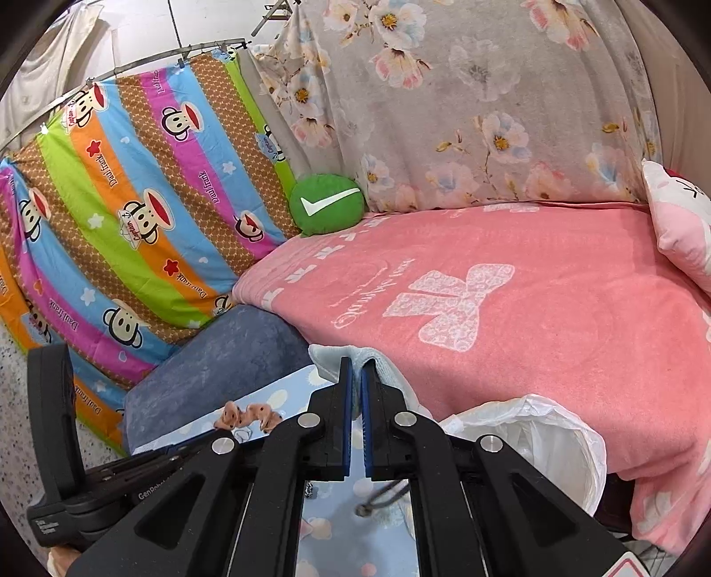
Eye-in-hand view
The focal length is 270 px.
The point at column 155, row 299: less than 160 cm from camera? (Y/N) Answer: Y
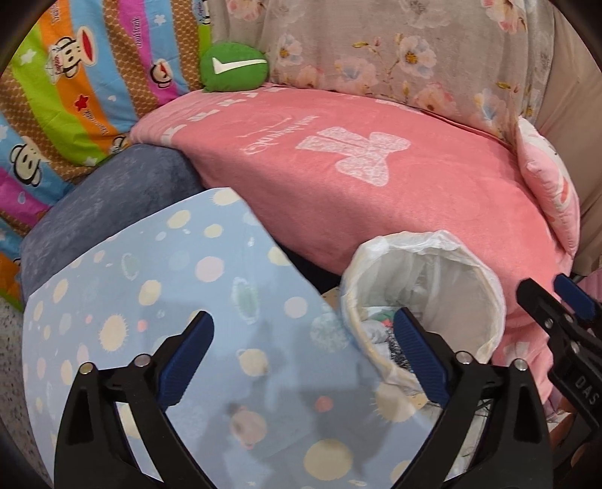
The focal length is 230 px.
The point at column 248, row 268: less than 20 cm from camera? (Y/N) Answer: N
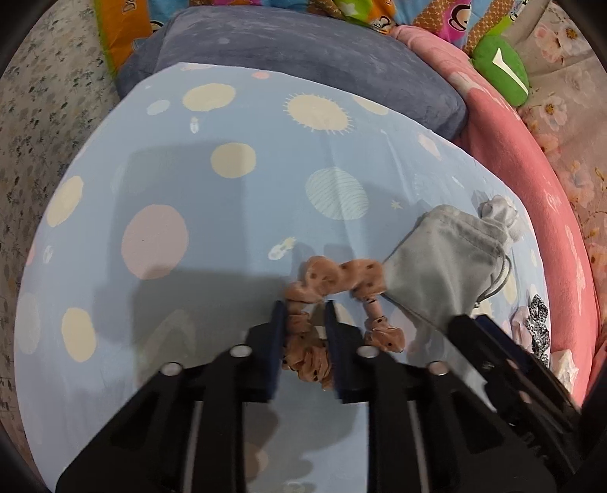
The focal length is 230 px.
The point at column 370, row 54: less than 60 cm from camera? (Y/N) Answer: Y
